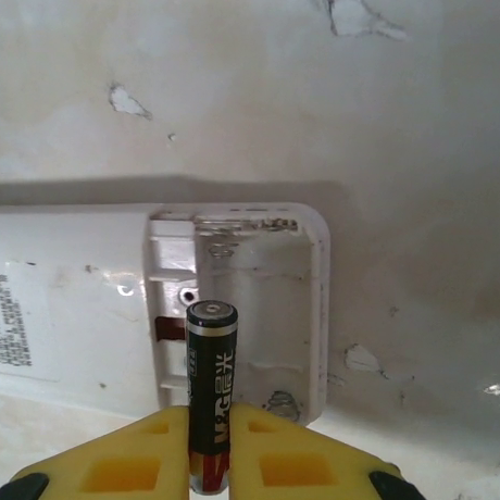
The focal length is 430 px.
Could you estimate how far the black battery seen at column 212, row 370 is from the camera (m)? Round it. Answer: approx. 0.08 metres
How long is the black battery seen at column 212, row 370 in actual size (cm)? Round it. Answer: approx. 4 centimetres
